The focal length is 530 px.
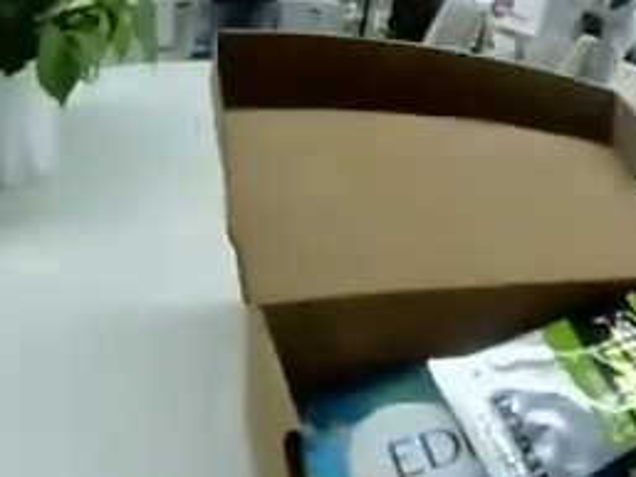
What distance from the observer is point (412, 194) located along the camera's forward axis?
264 millimetres

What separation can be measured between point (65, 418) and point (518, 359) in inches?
9.13

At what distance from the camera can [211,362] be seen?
29.0 centimetres

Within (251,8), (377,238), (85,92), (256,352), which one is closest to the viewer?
(256,352)

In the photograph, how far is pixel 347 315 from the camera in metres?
0.212

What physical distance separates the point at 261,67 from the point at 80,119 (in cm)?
48.1

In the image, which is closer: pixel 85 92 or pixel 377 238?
pixel 377 238

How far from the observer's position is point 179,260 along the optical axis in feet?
1.244

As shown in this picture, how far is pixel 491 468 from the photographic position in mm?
187

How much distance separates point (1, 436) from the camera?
22.4 centimetres

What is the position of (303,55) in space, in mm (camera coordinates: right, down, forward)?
(-9, -110, 298)

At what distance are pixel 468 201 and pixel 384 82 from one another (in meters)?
0.097

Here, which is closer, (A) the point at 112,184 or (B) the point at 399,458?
(B) the point at 399,458

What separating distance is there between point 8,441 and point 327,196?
0.678 feet

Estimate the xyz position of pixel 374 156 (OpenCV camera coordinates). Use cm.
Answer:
(3.0, -4.5, 28.2)

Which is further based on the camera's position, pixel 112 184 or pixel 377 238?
pixel 112 184

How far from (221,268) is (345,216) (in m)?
0.158

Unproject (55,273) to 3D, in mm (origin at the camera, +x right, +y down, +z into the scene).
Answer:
(-193, 18, 353)

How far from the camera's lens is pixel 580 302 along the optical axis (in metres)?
0.248

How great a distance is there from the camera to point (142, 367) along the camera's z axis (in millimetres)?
280

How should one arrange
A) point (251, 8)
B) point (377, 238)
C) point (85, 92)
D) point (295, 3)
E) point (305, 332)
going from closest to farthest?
point (305, 332) → point (377, 238) → point (85, 92) → point (251, 8) → point (295, 3)

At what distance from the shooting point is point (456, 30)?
2671 mm

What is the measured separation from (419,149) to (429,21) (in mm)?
2578
